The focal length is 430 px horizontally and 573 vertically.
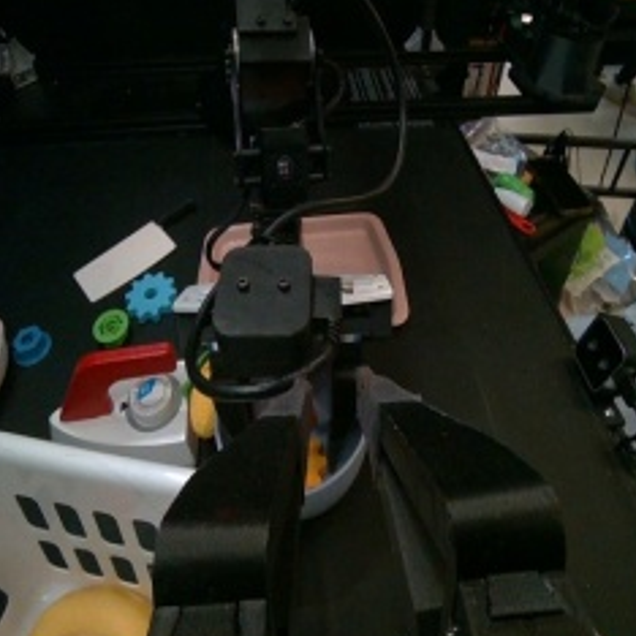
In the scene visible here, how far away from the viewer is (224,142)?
611 mm

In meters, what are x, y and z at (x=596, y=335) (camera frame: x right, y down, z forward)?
(0.254, 0.012, 0.380)

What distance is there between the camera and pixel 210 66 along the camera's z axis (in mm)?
737

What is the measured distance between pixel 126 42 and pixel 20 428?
57.6 centimetres

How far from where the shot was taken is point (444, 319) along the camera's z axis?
0.439 m

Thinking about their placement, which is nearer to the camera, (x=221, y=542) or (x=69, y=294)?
(x=221, y=542)

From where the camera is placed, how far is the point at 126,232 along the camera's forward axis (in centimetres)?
50.3

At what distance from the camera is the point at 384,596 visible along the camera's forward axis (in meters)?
0.296

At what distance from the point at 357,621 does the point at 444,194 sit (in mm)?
410

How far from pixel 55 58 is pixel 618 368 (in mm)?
880

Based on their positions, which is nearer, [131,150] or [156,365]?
[156,365]

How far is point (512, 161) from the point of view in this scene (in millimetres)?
931

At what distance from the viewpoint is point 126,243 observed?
19.32 inches

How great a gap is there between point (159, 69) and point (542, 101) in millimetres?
647

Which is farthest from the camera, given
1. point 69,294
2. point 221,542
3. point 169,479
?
point 69,294

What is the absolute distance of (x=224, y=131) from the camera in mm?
613

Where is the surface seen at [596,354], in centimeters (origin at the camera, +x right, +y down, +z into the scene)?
(25.3, 2.5, 37.8)

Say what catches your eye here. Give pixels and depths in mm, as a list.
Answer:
- basket (50,520): 250 mm
